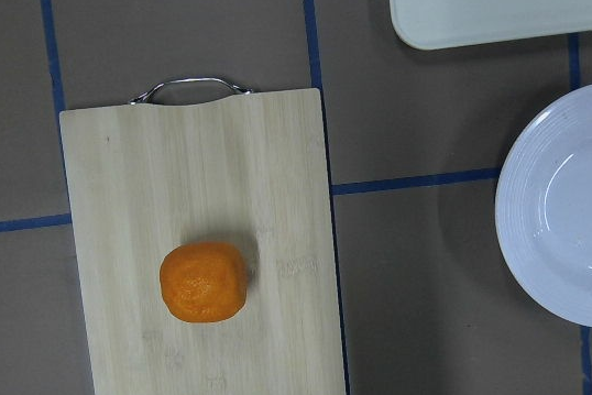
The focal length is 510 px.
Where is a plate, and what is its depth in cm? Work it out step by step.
Location: (577, 183)
Endpoints: (576, 90), (576, 322)
Apparent size = 322 - 90 = 232 px
True size ≈ 20.7 cm
Distance = focal length × true size / apparent size = 510 × 20.7 / 232 = 45.5 cm
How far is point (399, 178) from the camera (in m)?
0.49
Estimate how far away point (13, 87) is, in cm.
48.0
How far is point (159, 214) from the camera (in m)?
0.48
